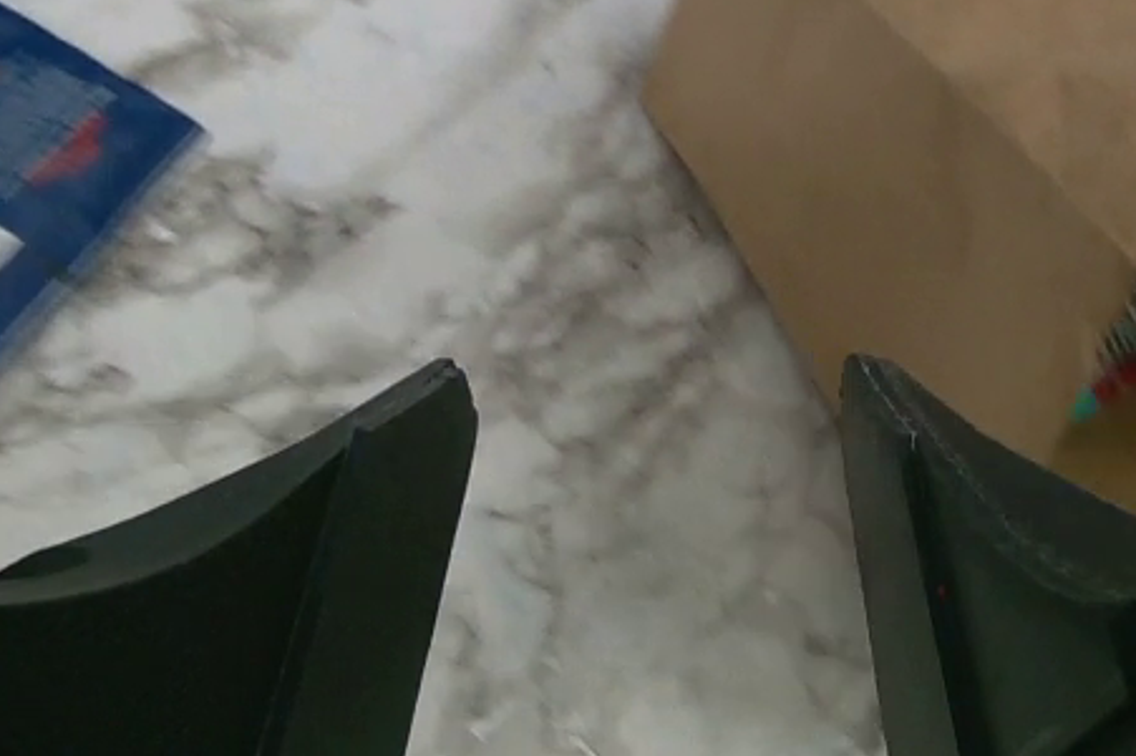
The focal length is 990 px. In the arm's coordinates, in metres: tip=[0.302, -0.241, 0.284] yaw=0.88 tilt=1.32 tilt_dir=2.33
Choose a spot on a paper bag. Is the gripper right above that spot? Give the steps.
Paper bag: pixel (948, 122)
Spot straight below the gripper: (399, 569)
Offset right in the image ≈ 0.102 m
Offset up in the image ≈ 0.096 m
Image right, in the arm's axes = (cos(yaw), sin(yaw)) = (cos(0.88), sin(0.88)) = (0.637, 0.771)
Image up, in the arm's axes = (-sin(yaw), cos(yaw)) = (-0.771, 0.637)
Move = offset right * image right + offset up * image up = 0.102 * (0.637, 0.771) + 0.096 * (-0.771, 0.637) = (-0.009, 0.140) m
New position = tip + move = (0.302, -0.241) + (-0.009, 0.140) = (0.293, -0.101) m
Length of the move = sqrt((-0.009)^2 + 0.140^2) = 0.140 m
Lined up (within 0.02 m)? 0.140 >= 0.02, so no
